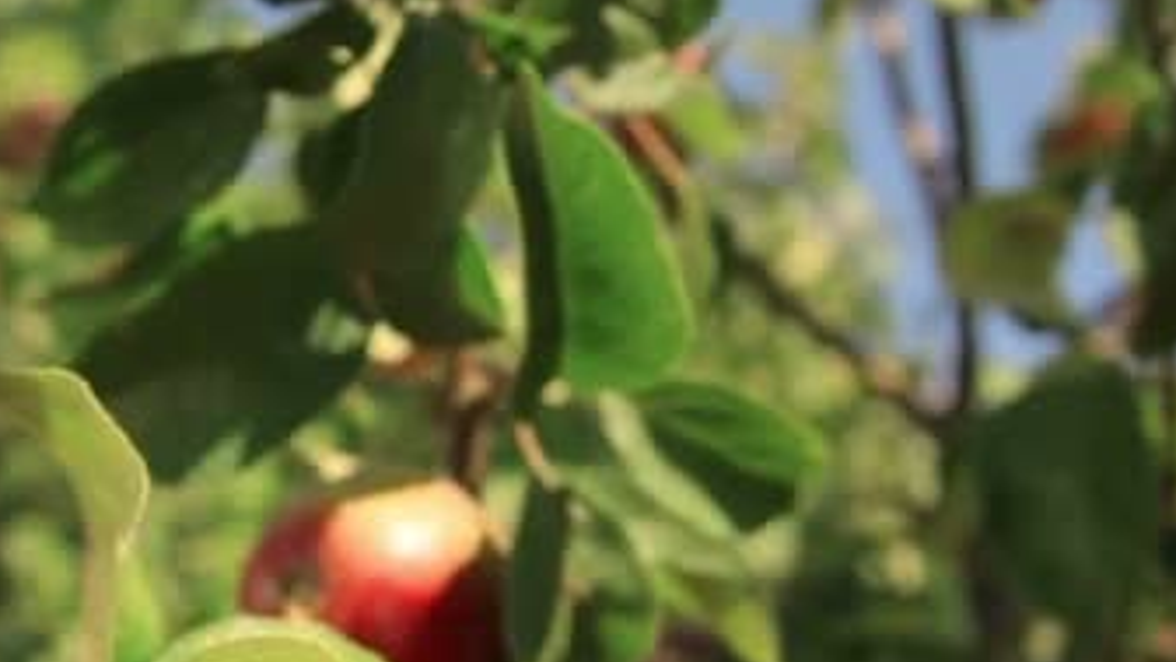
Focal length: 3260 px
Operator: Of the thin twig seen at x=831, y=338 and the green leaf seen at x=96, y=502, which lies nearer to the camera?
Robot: green leaf
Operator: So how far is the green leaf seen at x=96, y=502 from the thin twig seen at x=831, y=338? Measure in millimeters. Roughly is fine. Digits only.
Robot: 351
